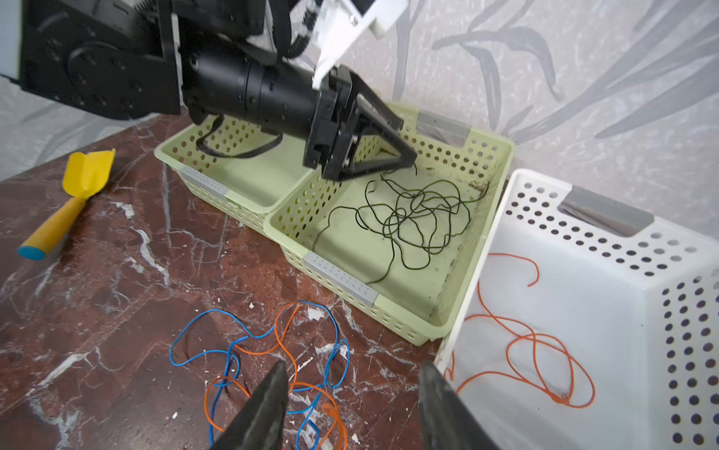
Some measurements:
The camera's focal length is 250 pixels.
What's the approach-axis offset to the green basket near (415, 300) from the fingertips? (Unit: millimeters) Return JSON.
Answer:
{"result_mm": 175}
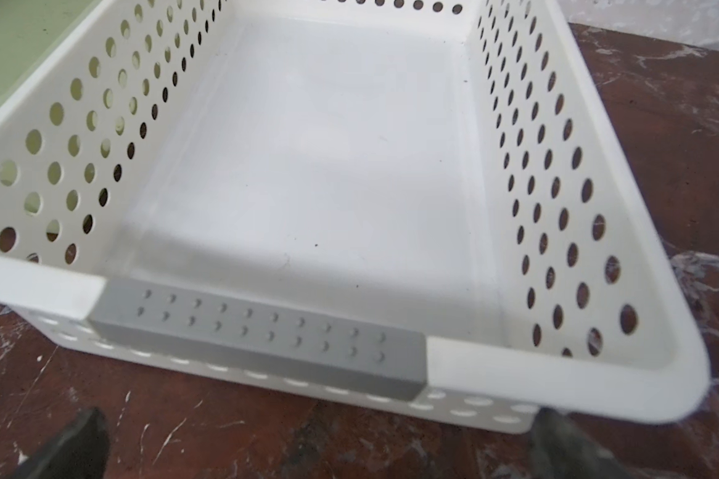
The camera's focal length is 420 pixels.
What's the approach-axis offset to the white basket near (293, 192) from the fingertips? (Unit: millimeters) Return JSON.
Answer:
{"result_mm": 142}
